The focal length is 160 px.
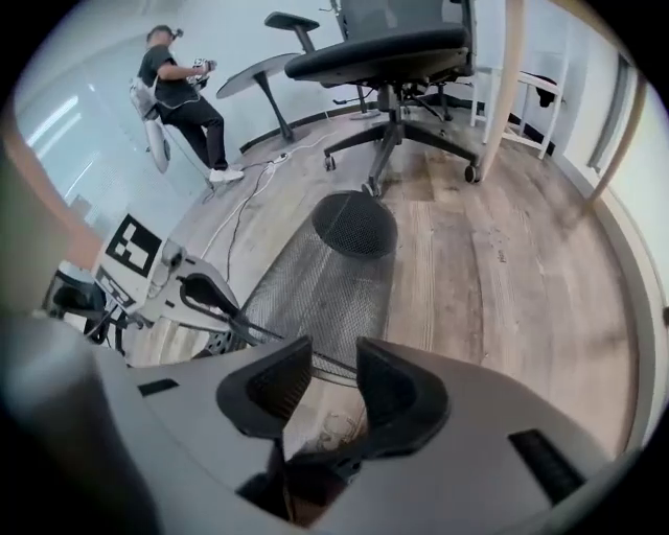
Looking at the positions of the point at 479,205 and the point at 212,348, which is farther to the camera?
the point at 479,205

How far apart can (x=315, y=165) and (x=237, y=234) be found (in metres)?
0.550

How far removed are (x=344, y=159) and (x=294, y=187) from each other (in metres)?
0.305

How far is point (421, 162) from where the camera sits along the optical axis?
0.569m

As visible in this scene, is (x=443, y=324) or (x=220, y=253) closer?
(x=443, y=324)

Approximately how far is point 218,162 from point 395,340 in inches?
67.60

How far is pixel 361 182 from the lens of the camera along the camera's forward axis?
59.7 cm

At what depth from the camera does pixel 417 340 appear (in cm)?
27.9

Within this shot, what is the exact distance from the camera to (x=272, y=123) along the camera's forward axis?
164.5 cm

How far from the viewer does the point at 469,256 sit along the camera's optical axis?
0.324 meters

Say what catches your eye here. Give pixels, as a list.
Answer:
- person [183,95]
- wastebasket [325,283]

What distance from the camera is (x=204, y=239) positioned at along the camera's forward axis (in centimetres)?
77.2

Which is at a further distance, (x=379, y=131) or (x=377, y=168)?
(x=379, y=131)

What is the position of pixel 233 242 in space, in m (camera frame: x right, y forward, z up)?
(-0.462, 0.642, 0.094)

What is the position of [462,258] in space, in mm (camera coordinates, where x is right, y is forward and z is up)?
(310, 328, 12)

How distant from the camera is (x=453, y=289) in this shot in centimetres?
30.2

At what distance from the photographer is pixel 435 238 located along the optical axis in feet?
1.239

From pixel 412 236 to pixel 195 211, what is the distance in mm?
1745
